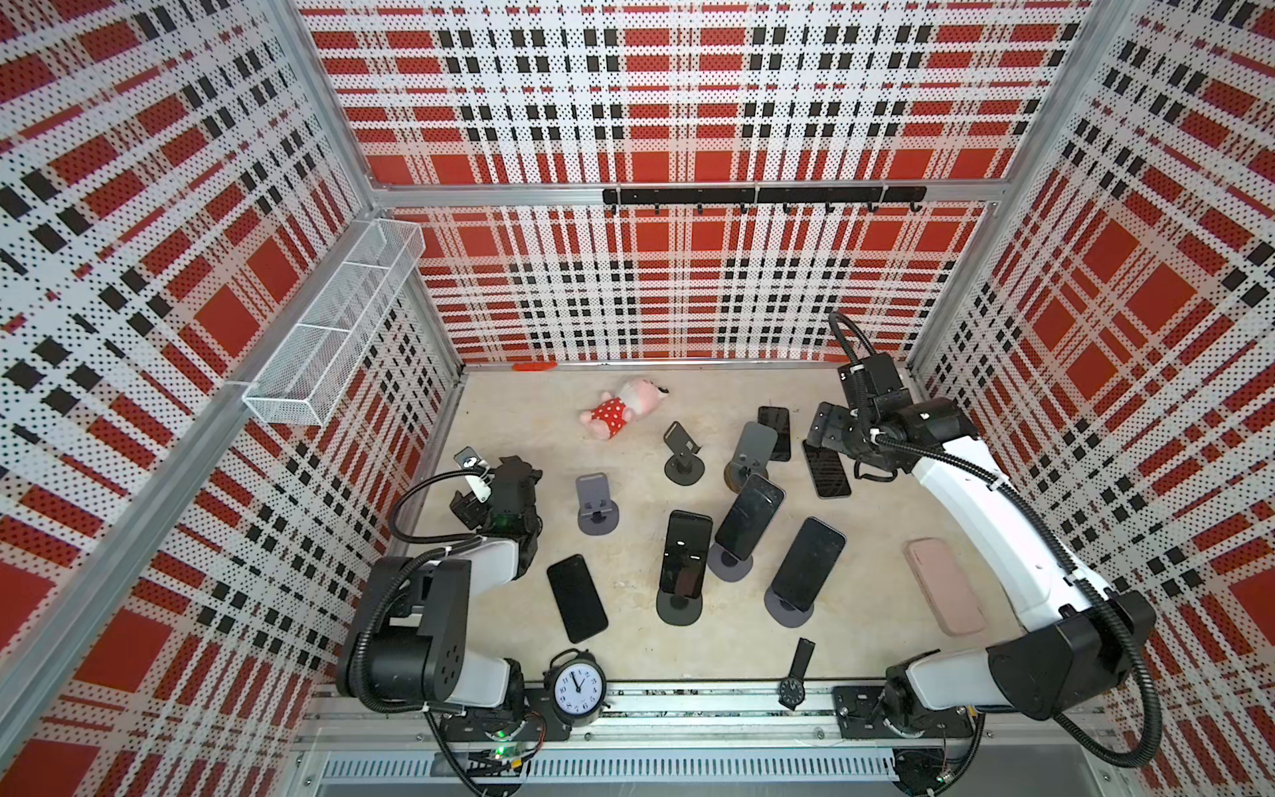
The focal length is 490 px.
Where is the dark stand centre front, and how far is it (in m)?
(674, 609), 0.854 m
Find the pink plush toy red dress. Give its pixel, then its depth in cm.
(639, 398), 108.1 cm
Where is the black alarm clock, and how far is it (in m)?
(575, 679), 0.753 m
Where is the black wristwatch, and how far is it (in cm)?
(791, 693), 76.5 cm
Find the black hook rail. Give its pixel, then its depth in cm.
(699, 196), 90.1 cm
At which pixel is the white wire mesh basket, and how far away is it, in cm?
(301, 388), 68.7 cm
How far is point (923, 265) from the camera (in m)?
1.061
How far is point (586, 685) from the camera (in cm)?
75.2
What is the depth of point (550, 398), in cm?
118.0
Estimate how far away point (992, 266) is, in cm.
99.2
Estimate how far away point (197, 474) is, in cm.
55.7
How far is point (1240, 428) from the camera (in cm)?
56.6
